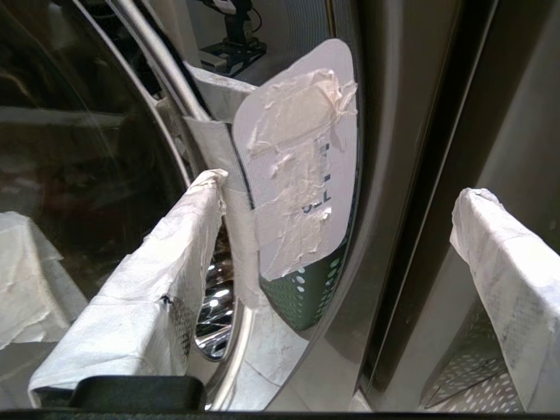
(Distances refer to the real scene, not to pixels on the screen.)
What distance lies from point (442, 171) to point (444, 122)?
0.039 m

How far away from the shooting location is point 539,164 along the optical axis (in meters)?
0.246

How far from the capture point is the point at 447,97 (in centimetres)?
20.7

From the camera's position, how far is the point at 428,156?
0.780 feet

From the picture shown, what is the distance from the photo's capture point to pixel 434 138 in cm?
22.8

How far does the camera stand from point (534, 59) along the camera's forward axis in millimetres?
188

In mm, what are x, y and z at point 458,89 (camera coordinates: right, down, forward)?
(99, -67, 204)

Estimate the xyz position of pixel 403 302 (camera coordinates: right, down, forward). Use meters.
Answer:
(0.119, 0.089, 0.357)

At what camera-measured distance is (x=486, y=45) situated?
0.611 ft

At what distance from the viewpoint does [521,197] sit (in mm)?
265

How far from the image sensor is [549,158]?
9.56 inches

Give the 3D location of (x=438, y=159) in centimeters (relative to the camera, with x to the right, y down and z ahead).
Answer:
(10.2, -3.3, 23.9)

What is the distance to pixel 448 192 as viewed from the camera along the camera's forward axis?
257 millimetres
